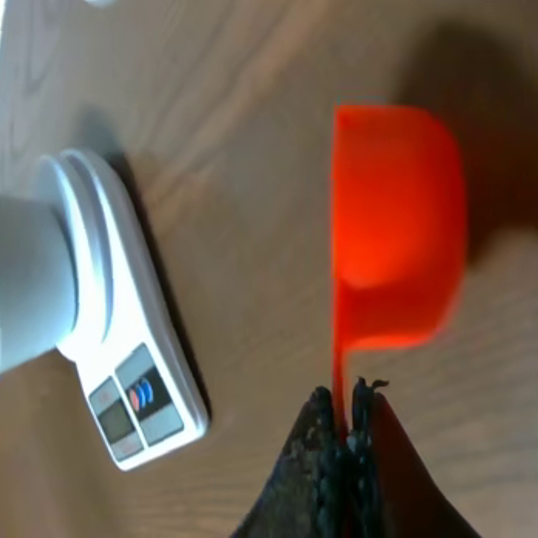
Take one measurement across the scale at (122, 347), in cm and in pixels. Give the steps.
Physical size ≈ 20.3 cm
Opposite edges: (51, 156), (159, 455)
Size in the image = √((159 - 51)² + (455 - 156)²) = 318 px
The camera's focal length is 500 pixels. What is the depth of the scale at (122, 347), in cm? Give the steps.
Depth = focal length · physical size / size in the image = 500 · 20.3 / 318 = 31.9 cm
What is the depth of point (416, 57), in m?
0.158
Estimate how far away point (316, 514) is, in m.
0.061
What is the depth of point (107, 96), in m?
0.337
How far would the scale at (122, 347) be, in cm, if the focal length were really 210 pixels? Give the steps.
Depth = focal length · physical size / size in the image = 210 · 20.3 / 318 = 13.4 cm
